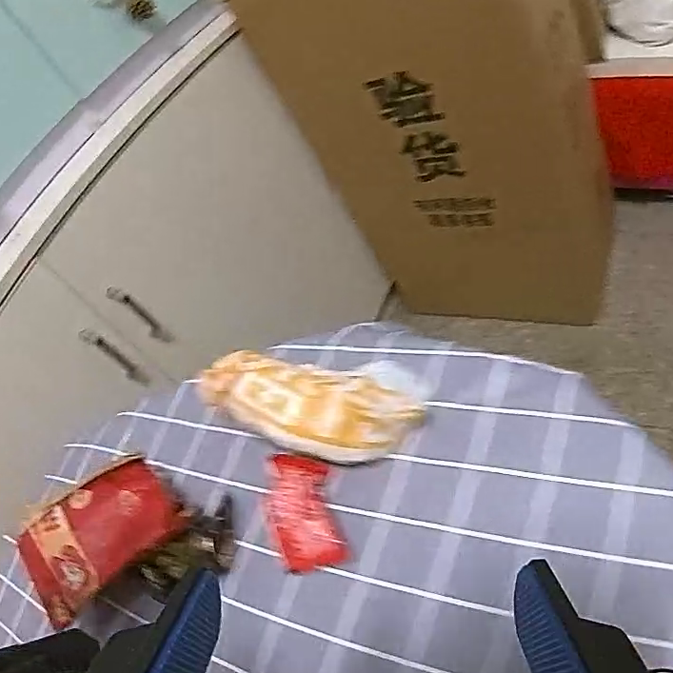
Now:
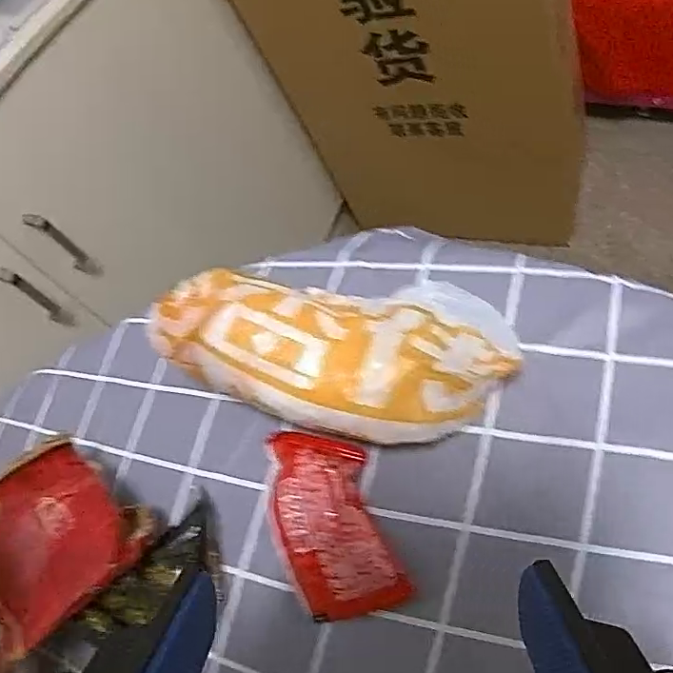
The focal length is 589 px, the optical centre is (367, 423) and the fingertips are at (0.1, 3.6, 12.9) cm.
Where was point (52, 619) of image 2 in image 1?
[120, 566]
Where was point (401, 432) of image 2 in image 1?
[345, 454]
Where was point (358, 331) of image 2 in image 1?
[324, 391]
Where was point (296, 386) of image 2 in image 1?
[285, 424]
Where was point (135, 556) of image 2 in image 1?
[180, 528]
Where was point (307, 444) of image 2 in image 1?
[294, 461]
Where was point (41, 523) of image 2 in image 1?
[119, 506]
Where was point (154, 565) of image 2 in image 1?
[192, 537]
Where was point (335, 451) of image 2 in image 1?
[310, 466]
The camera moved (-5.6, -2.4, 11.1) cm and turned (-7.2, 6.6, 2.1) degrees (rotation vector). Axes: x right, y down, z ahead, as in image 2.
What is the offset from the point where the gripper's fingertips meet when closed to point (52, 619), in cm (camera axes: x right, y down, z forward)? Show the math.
Match in image 1: (120, 566)
Lens distortion: too large to triangulate
Estimated depth ≈ 18.4 cm
Right of the camera ≈ -11.5 cm
Down from the camera ≈ 7.2 cm
Offset = (right, down, depth) - fingertips = (-11.5, 7.2, 18.4) - (0.1, 3.6, 12.9) = (-11.6, 3.6, 5.5) cm
Between the fingers? no
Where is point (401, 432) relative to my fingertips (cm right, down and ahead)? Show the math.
Match in image 1: (345, 454)
Lens distortion: small
Corrected for the turn = (345, 454) rotated by (7.2, -6.6, -2.1) degrees = (276, 382)
Parallax in x = 276 - 401 = -125 px
Pixels from centre = 276 - 367 = -91 px
Depth = (focal length * move right - pixels from centre * move ahead) / parallax = (589 * (-5.6) - (-91) * 11.1) / (-125) = (-3298.4 - (-1010.1)) / (-125) = -2288.3 / (-125) = 18.3 cm
Right of the camera = (x - centre x) * depth / focal length = (401 - 367) * 18.3 / 589 = 1.1 cm
Down from the camera = (y - centre y) * depth / focal length = (432 - 423) * 18.3 / 589 = 0.3 cm
Offset = (right, down, depth) - fingertips = (1.1, 0.3, 18.3) - (0.1, 3.6, 12.9) = (1.0, -3.3, 5.4) cm
Between the fingers? no
